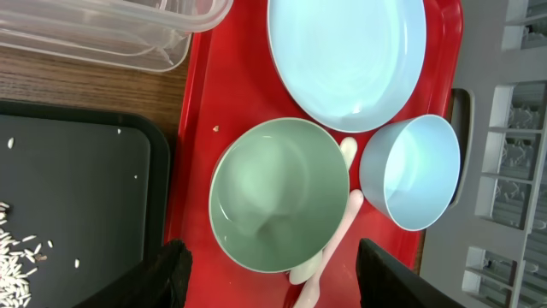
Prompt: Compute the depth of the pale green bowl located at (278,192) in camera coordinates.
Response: About 0.259 metres

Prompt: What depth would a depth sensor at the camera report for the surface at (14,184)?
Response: About 0.174 metres

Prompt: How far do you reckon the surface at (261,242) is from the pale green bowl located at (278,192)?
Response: About 0.047 metres

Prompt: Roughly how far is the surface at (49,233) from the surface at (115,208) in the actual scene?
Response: About 0.042 metres

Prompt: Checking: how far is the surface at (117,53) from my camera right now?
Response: About 0.189 metres

